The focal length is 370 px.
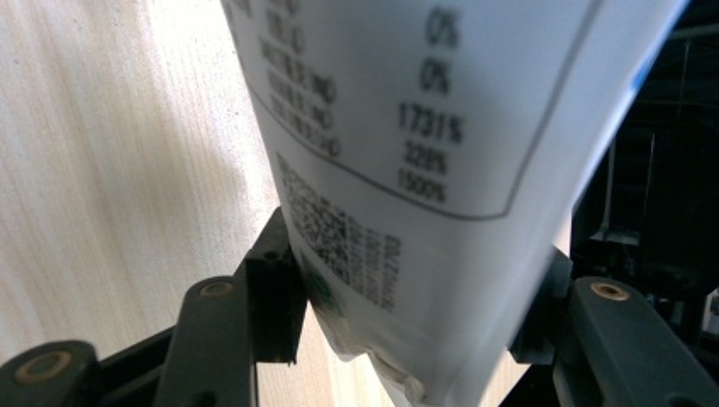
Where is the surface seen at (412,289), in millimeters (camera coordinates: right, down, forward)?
(9, 14, 59)

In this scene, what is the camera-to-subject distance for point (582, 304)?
0.067 m

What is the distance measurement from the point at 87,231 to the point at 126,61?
0.204 feet

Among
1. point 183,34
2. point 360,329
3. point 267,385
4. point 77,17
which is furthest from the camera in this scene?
point 267,385

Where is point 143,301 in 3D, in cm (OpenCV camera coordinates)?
(-8.5, 3.9, 14.4)

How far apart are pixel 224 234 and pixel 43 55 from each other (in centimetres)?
8.7

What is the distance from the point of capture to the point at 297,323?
8.2 cm

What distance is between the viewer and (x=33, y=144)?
0.117m

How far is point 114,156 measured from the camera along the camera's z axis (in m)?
0.133

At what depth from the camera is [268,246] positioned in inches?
3.30

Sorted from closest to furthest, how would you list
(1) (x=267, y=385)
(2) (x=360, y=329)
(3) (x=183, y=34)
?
(2) (x=360, y=329) < (3) (x=183, y=34) < (1) (x=267, y=385)

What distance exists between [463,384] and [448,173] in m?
0.050

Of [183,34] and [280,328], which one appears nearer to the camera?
[280,328]

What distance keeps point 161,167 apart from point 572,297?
0.467 feet

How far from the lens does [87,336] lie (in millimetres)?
133

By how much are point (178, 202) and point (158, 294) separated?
0.124 feet

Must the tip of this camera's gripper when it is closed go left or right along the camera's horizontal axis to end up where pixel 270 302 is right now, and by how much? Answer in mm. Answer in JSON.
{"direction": "left", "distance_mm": 28}

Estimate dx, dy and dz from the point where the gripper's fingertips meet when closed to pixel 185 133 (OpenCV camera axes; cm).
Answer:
(-7.9, -3.5, 3.6)

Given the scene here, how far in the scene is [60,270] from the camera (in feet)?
0.412

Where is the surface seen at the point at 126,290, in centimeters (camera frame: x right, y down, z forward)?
(-8.9, 3.4, 14.0)

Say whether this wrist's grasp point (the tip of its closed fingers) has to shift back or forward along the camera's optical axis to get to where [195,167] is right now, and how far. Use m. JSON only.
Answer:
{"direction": "forward", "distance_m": 0.040}

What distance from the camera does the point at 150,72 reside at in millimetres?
137

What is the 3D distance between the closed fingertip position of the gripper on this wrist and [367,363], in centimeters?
15.9

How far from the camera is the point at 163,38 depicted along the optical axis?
139mm

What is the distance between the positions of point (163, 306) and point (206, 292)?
0.098 m

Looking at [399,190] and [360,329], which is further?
[360,329]

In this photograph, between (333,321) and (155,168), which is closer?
(333,321)
